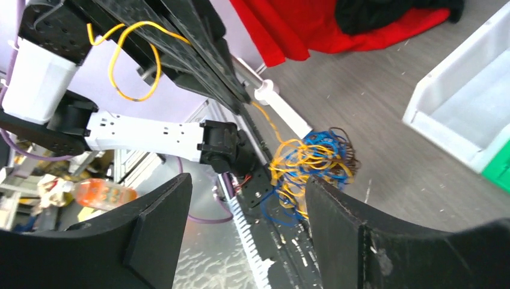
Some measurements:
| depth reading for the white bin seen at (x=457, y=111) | 377 millimeters |
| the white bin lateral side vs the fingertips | right |
